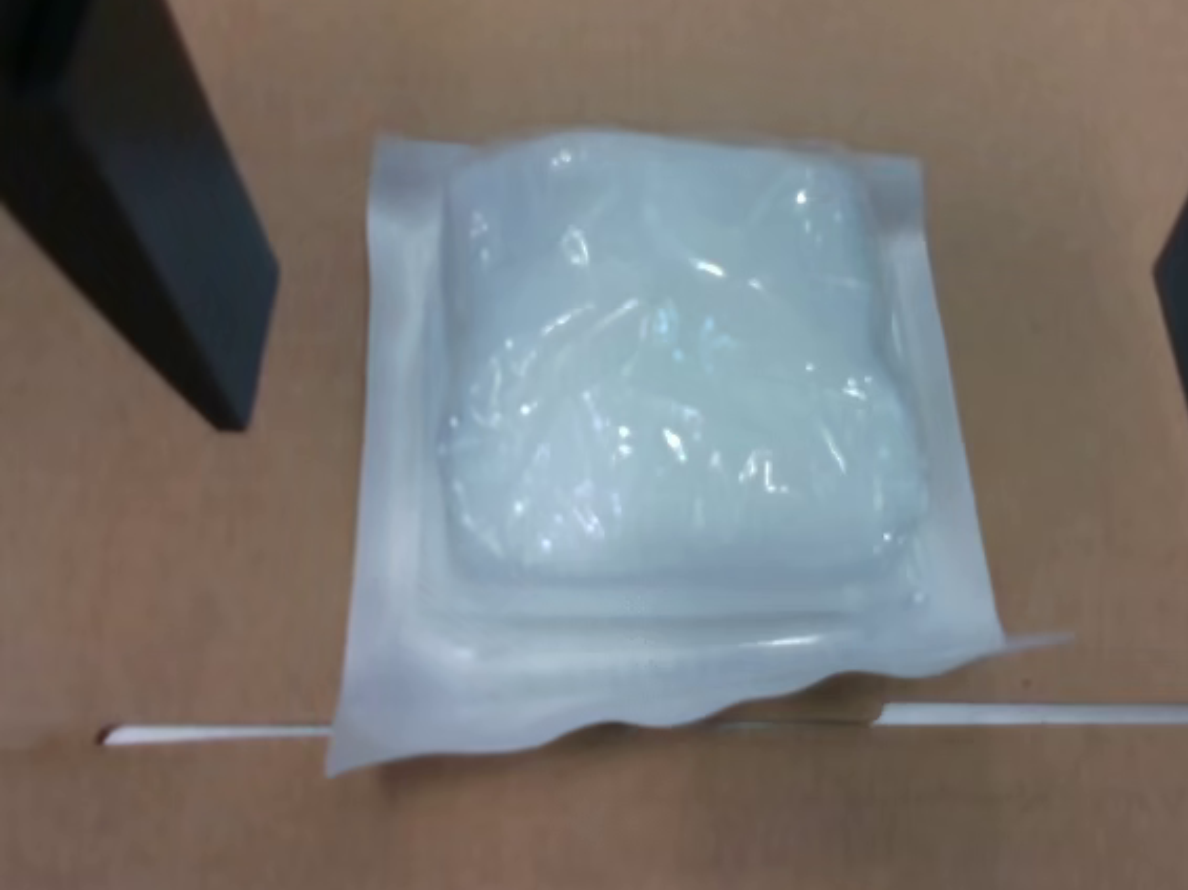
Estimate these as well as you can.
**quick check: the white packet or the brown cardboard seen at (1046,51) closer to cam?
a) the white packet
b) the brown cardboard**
a

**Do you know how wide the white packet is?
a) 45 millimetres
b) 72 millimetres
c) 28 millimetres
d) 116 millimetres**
b

